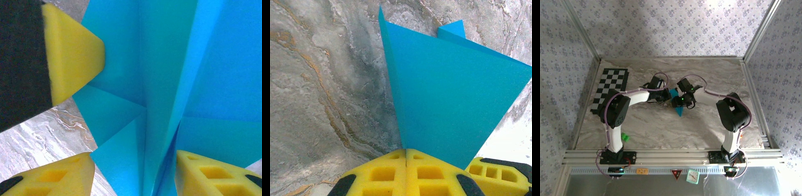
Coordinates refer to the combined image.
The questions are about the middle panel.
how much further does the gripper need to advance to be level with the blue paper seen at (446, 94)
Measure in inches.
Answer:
0.7 in.
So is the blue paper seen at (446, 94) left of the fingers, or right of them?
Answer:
Right.
